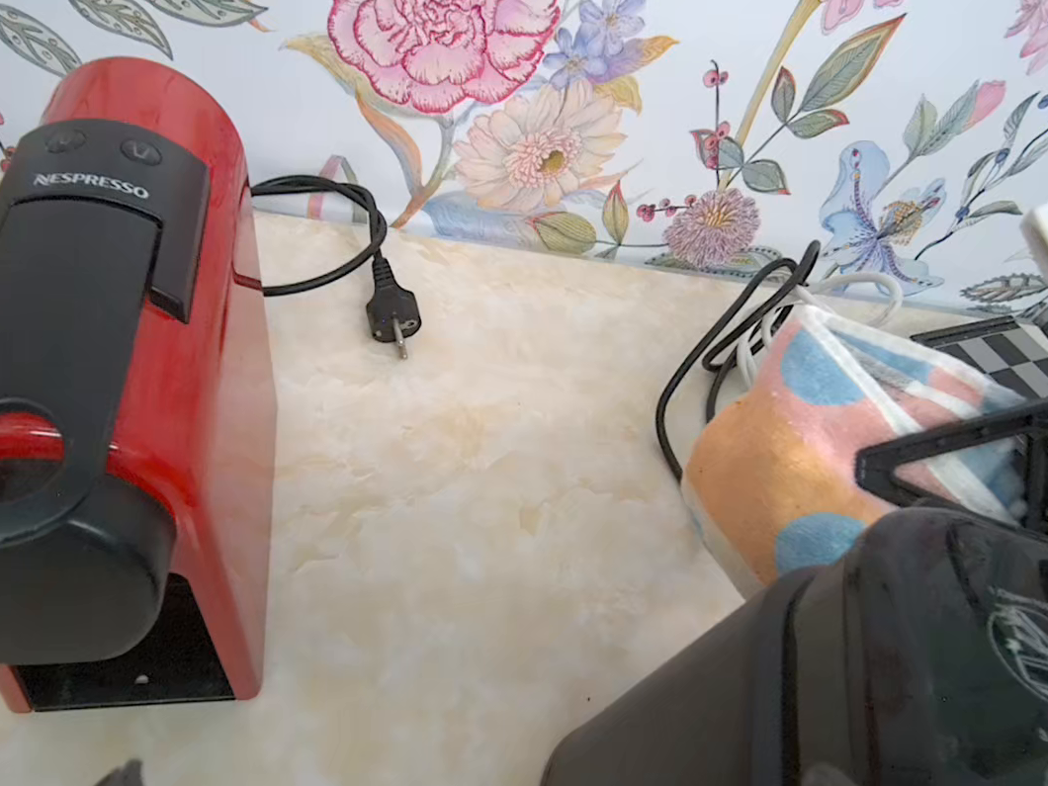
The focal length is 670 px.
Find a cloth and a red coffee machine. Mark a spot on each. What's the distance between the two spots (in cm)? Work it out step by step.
Cloth: at (851, 389), depth: about 28.2 cm
Red coffee machine: at (86, 442), depth: about 16.0 cm
Difference in the image plane: about 25.4 cm
Depth difference = 28.2 - 16.0 = 12.2 cm
Distance = sqrt(difference in the image plane^2 + depth difference^2) = sqrt(25.4^2 + 12.2^2) = 28.2 cm
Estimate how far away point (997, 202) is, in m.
0.649
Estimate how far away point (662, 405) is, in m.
0.499
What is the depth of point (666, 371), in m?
0.535
